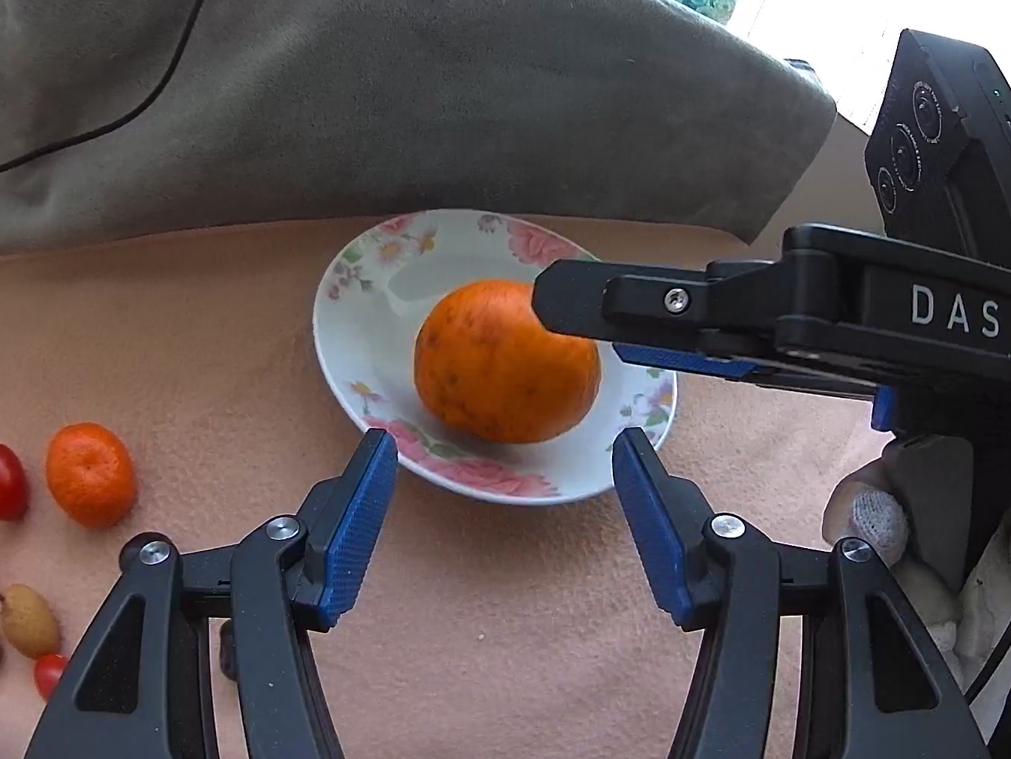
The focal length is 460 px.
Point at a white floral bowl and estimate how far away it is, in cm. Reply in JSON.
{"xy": [383, 284], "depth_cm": 23.0}
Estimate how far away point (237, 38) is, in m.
0.158
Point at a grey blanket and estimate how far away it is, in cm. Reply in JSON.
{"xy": [366, 64], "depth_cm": 18.6}
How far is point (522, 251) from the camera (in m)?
0.273
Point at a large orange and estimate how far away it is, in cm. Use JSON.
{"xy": [504, 380], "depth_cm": 15.4}
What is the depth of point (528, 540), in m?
0.174
